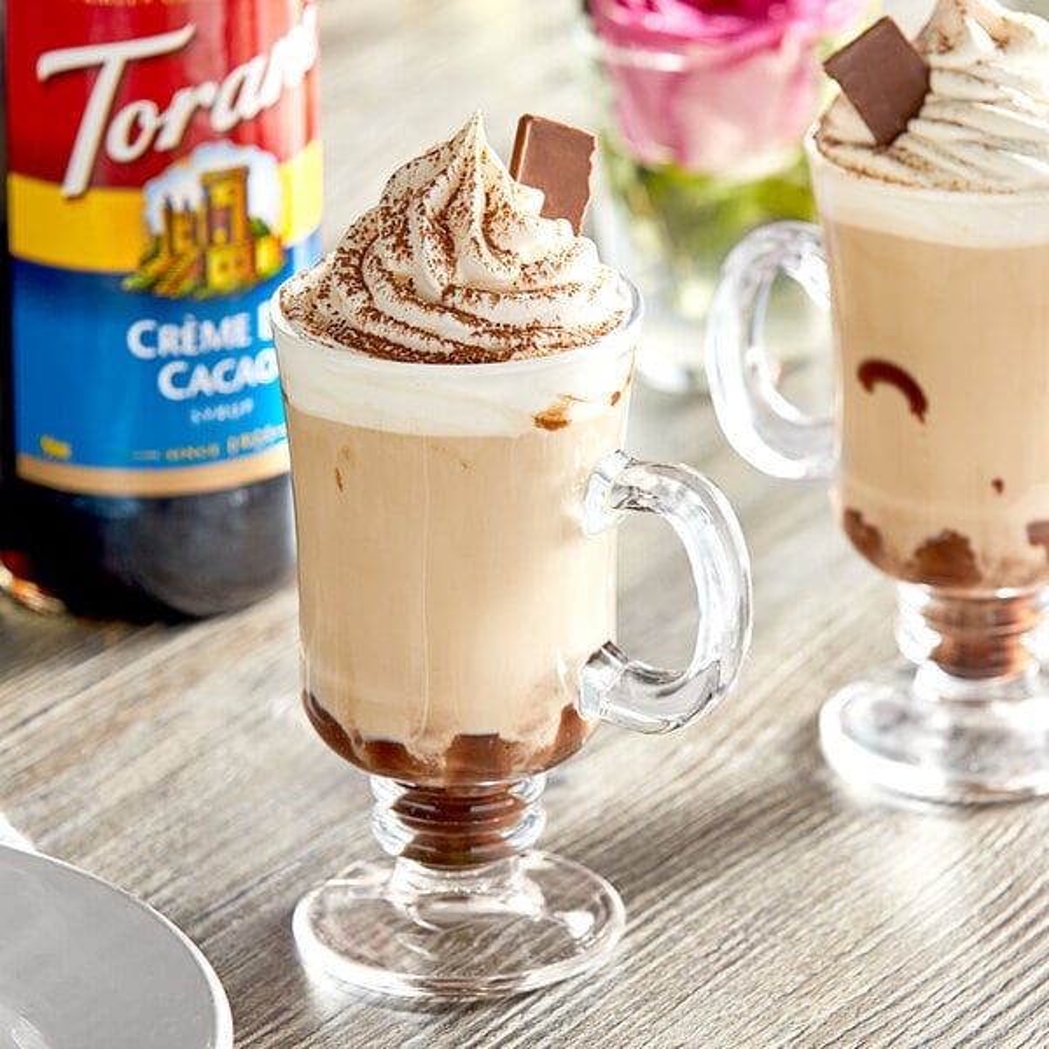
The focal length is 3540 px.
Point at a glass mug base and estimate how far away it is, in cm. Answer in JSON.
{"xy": [460, 925], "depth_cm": 78.1}
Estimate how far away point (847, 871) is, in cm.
80.1
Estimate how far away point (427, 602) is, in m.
0.739
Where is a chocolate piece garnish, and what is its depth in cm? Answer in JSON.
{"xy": [882, 79], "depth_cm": 80.6}
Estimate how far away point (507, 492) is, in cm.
73.2
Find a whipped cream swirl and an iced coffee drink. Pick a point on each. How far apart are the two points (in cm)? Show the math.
Whipped cream swirl: pixel (457, 270), depth ≈ 73.7 cm
Iced coffee drink: pixel (478, 556), depth ≈ 73.6 cm
Gap across the image ≈ 6.0 cm
Depth gap = 73.7 − 73.6 = 0.1 cm
Total distance = √(gap across the image² + depth gap²) = √(6.0² + 0.1²) = 6.0 cm
